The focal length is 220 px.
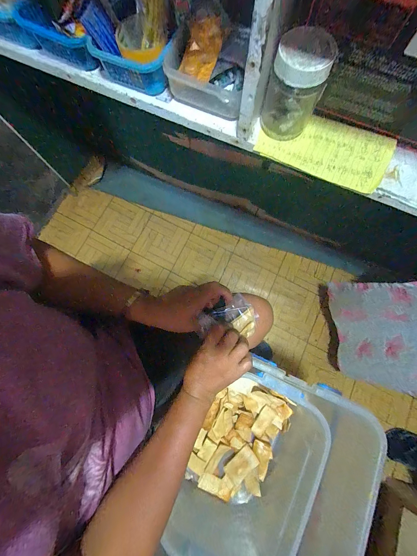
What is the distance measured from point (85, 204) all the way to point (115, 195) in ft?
0.48

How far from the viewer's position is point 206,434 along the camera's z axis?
1.819 feet

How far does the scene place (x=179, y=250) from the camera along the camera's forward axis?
1024 millimetres

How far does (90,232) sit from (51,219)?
0.21 metres

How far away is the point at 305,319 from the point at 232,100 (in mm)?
821

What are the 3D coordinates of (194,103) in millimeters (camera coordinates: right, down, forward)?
(-23, -283, 366)

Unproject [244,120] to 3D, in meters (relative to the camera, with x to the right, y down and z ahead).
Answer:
(0.054, -0.233, 0.332)

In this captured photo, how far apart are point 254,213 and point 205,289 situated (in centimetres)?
74.8

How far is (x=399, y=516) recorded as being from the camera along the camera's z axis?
66.5 cm

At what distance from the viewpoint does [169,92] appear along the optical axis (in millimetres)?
384

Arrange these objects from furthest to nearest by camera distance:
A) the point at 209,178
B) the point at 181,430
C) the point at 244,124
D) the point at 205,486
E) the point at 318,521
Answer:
1. the point at 209,178
2. the point at 205,486
3. the point at 318,521
4. the point at 244,124
5. the point at 181,430

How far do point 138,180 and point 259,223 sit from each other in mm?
609

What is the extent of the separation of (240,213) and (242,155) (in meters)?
0.26

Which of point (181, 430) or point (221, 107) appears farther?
point (221, 107)

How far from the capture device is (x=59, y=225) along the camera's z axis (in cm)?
105.9

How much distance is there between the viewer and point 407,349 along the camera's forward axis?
1.897 ft

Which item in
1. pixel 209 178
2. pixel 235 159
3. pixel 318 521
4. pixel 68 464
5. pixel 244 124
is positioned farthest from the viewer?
pixel 209 178

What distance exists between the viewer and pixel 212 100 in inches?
13.64

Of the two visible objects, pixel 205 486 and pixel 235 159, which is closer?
pixel 205 486

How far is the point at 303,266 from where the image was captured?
0.98 m

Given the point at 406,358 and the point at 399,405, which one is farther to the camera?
the point at 399,405

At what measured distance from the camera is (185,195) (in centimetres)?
104.8

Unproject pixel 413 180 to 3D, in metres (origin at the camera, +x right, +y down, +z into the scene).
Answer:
(0.316, -0.149, 0.343)
